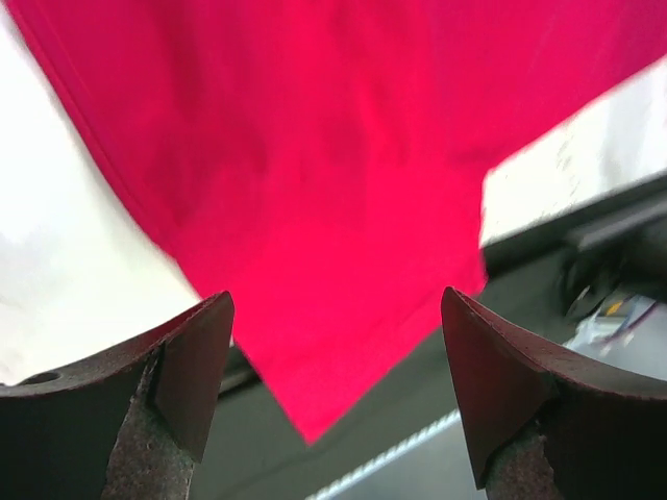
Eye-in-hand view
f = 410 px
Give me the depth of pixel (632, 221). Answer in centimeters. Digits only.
40.6
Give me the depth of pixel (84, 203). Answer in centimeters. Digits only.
17.9
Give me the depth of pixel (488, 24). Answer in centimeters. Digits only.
25.4
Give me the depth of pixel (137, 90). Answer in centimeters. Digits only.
16.9
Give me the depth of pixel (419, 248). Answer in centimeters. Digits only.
28.3
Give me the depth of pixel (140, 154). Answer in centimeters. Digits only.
17.9
